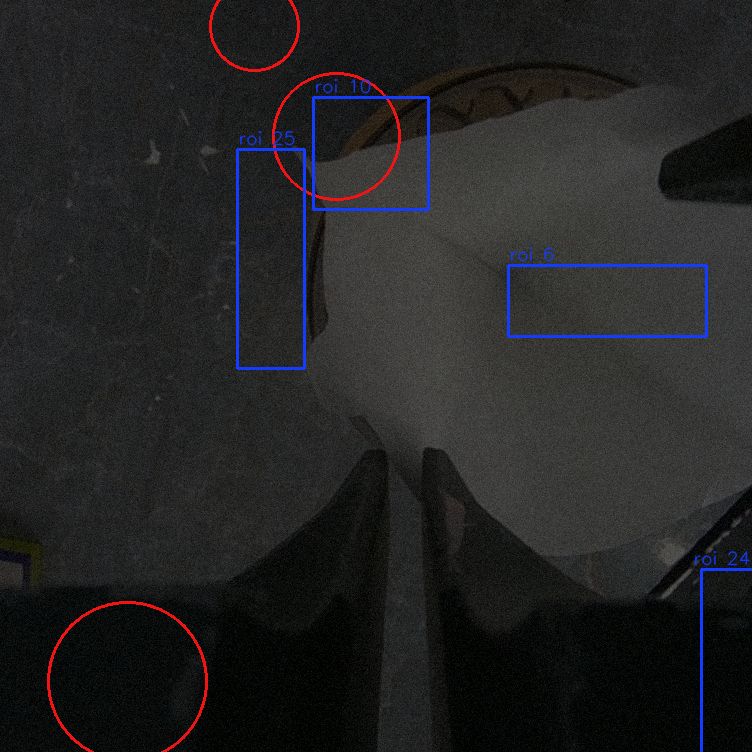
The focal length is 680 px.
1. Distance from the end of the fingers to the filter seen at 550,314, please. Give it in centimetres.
5.9 centimetres.
